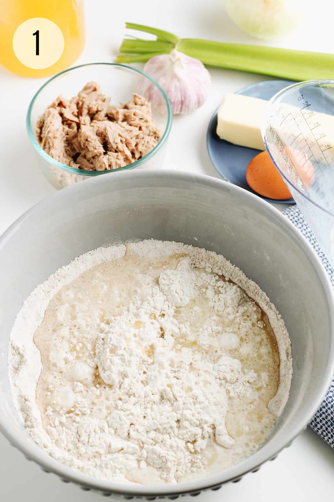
camera-to-stick of butter at (241, 120) distance ... 582 mm
grip width for the small glass bowl at (117, 94) ... 117 mm
the blue plate at (235, 153) distance from viewpoint ... 595 mm
